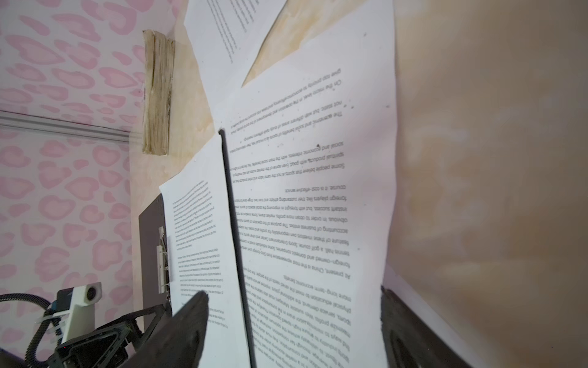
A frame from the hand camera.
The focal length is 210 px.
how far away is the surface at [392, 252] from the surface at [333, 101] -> 9.3 centimetres
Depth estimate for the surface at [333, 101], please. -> 13.6 centimetres
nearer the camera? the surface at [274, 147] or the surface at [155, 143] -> The surface at [274, 147]
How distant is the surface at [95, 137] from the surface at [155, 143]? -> 53.4 centimetres
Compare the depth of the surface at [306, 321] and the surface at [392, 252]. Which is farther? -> The surface at [306, 321]
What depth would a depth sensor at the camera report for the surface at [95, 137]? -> 69.2 centimetres
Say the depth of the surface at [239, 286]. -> 20.9 centimetres
